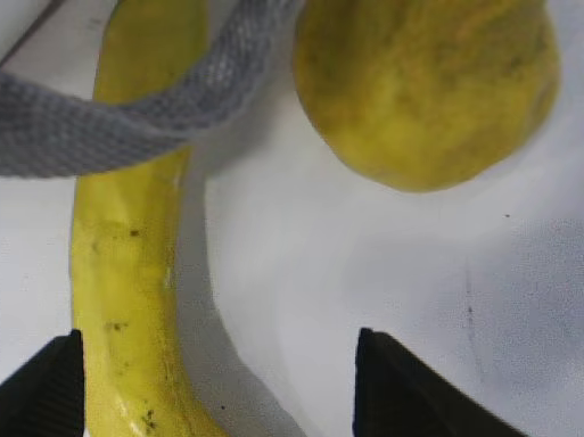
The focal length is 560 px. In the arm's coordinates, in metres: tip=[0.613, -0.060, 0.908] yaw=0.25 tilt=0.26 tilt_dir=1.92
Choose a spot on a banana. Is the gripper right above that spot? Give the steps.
Banana: pixel (134, 330)
Going straight down, the gripper lands at: (219, 277)
Error right in the picture: about -0.027 m
Error up in the picture: about -0.010 m
Picture right, in the arm's axes = (cos(yaw), sin(yaw)) = (cos(0.25), sin(0.25)) = (0.969, 0.247)
Picture up, in the arm's axes = (-sin(yaw), cos(yaw)) = (-0.247, 0.969)
Move = error right * picture right + error up * picture up = -0.027 * (0.969, 0.247) + (-0.010) * (-0.247, 0.969) = (-0.024, -0.016) m
New position = tip + move = (0.613, -0.060) + (-0.024, -0.016) = (0.589, -0.076) m
Distance to move = sqrt((-0.024)^2 + (-0.016)^2) = 0.029 m
Lined up (within 0.02 m)? 0.029 >= 0.02, so no
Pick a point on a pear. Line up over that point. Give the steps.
Pear: pixel (425, 92)
Going straight down, the gripper lands at: (219, 277)
Error right in the picture: about 0.054 m
Error up in the picture: about 0.062 m
Picture right, in the arm's axes = (cos(yaw), sin(yaw)) = (cos(0.25), sin(0.25)) = (0.969, 0.247)
Picture up, in the arm's axes = (-sin(yaw), cos(yaw)) = (-0.247, 0.969)
Move = error right * picture right + error up * picture up = 0.054 * (0.969, 0.247) + 0.062 * (-0.247, 0.969) = (0.037, 0.073) m
New position = tip + move = (0.613, -0.060) + (0.037, 0.073) = (0.650, 0.013) m
Distance to move = sqrt(0.037^2 + 0.073^2) = 0.082 m
Already lined up (within 0.02 m)? 0.082 >= 0.02, so no
